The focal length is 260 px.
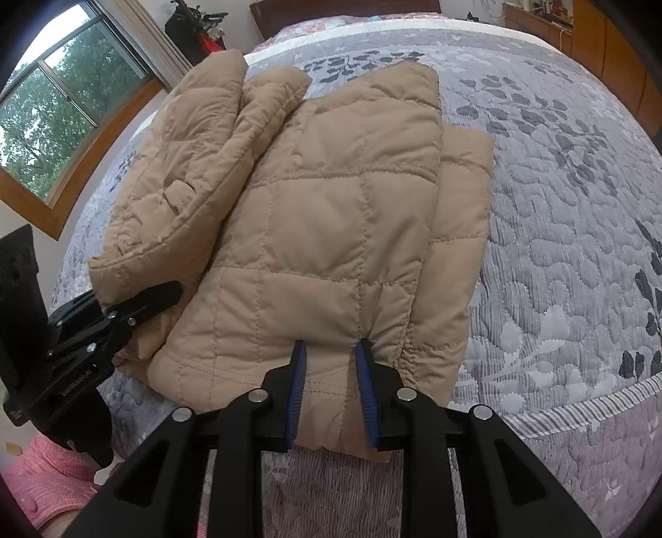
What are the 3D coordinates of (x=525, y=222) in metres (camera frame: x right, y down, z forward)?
(0.129, -0.040, 0.130)

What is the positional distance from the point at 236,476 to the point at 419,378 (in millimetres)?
85

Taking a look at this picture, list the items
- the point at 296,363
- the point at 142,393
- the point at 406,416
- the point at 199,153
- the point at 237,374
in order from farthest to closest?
the point at 142,393
the point at 199,153
the point at 237,374
the point at 296,363
the point at 406,416

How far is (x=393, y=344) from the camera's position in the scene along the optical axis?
0.356ft

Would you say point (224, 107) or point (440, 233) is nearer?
point (440, 233)

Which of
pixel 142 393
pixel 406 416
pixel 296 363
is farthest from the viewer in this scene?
pixel 142 393

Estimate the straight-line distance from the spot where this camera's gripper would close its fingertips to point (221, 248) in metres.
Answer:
0.089

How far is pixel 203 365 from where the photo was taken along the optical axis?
129 millimetres

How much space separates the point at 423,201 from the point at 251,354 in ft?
0.378

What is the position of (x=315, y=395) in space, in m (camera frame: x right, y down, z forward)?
(-0.008, 0.051, 0.109)

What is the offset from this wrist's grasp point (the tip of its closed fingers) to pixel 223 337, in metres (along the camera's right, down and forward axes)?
(-0.061, -0.006, 0.000)

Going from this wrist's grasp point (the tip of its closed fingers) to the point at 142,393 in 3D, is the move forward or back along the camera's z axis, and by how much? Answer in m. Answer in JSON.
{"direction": "forward", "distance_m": 0.045}

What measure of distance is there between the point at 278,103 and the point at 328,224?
117 mm

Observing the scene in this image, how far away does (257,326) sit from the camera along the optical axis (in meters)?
0.125

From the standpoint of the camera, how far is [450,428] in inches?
2.52

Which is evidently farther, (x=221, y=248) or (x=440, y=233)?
(x=221, y=248)

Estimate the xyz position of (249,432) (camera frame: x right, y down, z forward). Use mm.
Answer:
(-23, 43, 61)

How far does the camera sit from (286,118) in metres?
0.168

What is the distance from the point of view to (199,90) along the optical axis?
154 millimetres

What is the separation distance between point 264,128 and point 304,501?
0.245 m

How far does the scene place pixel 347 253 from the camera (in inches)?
4.60

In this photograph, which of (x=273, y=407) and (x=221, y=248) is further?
(x=221, y=248)

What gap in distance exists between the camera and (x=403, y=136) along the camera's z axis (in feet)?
0.382

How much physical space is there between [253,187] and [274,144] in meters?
0.040

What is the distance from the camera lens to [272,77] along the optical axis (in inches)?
6.40

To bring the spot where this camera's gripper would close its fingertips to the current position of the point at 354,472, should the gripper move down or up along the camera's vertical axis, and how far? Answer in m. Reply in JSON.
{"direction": "down", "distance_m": 0.071}

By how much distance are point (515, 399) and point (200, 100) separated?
305mm
